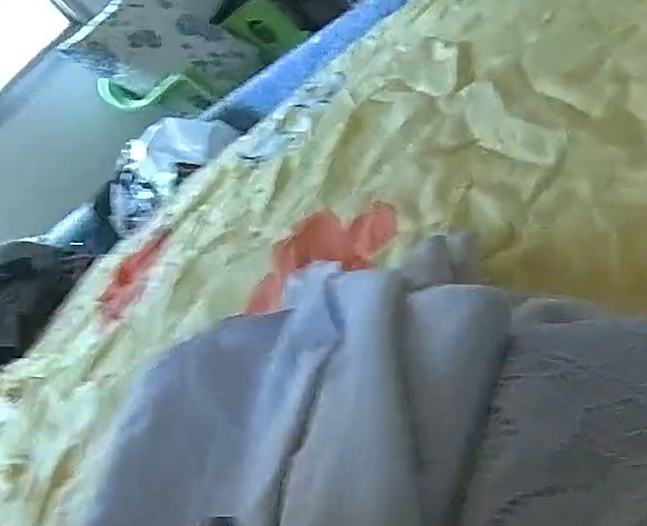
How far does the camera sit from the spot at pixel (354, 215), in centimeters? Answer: 32.7 centimeters
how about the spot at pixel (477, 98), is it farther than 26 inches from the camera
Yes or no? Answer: No
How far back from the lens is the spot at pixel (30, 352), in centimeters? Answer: 70.8 centimeters
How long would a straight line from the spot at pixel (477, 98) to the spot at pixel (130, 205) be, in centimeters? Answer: 59.0 centimeters
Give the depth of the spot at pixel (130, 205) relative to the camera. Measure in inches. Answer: 33.0 inches
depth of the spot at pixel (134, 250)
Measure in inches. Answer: 26.0 inches
